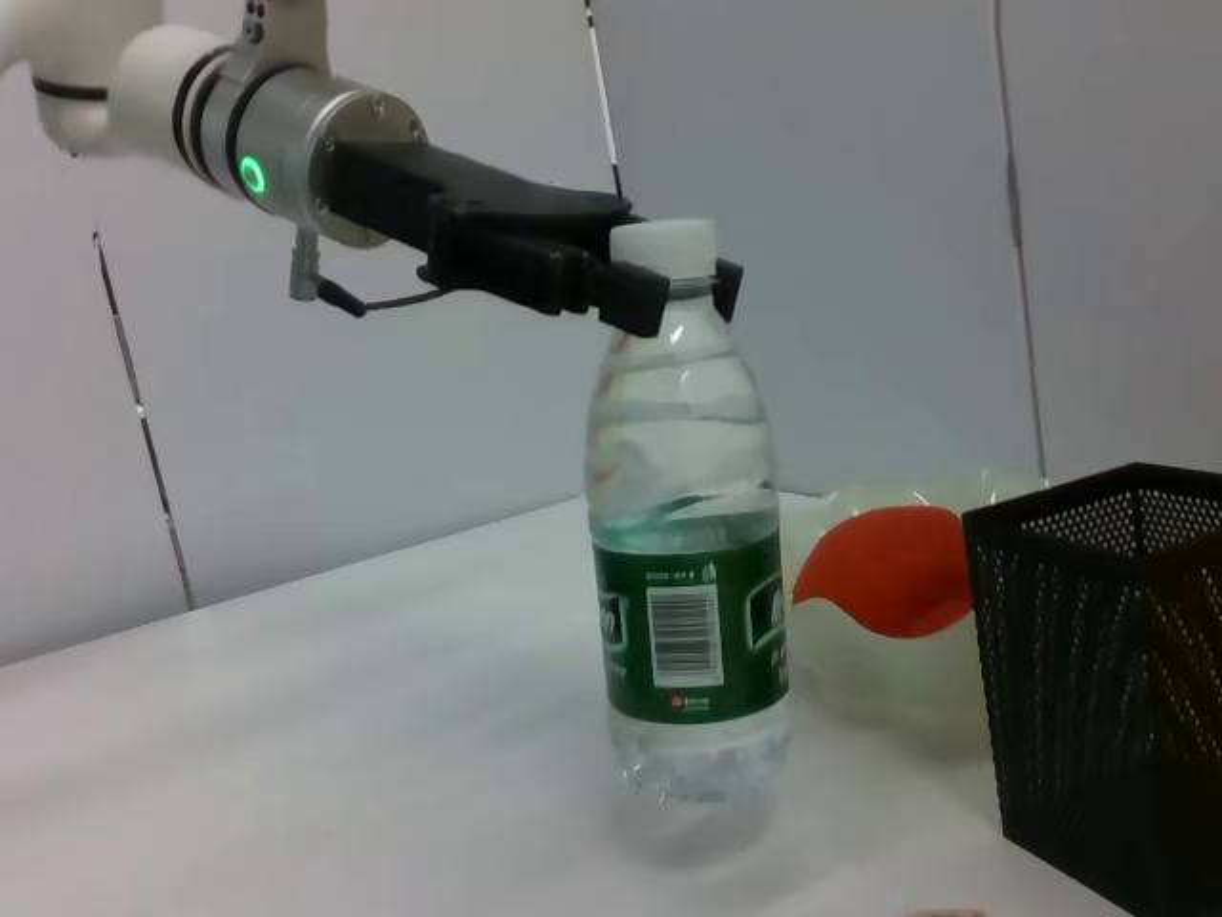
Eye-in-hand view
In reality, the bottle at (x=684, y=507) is 0.059 m wide.
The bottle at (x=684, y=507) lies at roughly 0.353 m from the camera.
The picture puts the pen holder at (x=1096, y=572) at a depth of 0.307 m.
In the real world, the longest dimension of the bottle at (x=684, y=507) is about 0.182 m.
